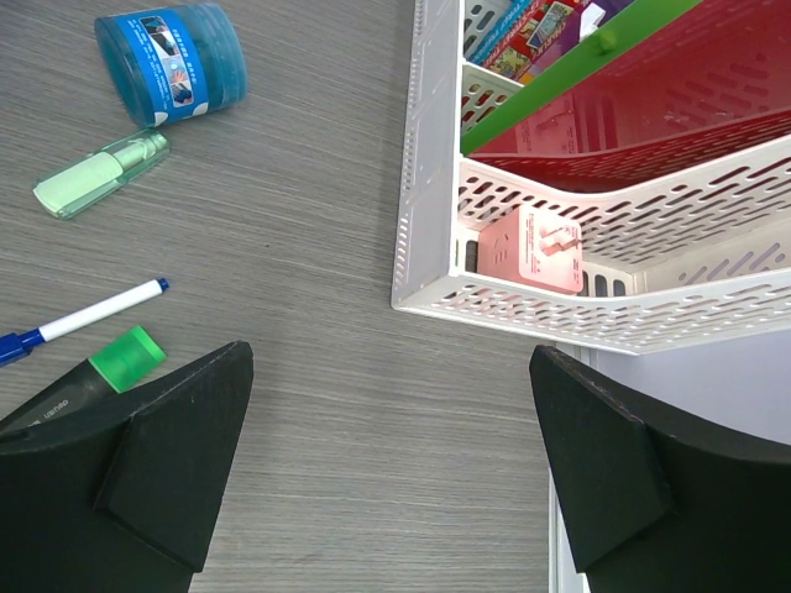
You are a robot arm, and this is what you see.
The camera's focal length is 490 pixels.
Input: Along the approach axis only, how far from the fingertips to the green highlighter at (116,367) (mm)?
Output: Approximately 59 mm.
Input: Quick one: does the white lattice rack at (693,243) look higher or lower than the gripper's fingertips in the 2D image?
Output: The white lattice rack at (693,243) is higher in the 2D image.
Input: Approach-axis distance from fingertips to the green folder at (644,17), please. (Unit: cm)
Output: 14.4 cm.
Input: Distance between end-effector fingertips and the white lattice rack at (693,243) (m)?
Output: Around 0.362 m, I'd say.
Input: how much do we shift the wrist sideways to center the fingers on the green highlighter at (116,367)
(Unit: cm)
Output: 15.5 cm left.
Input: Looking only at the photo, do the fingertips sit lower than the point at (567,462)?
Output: No.
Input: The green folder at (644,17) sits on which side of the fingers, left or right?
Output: My answer: right.
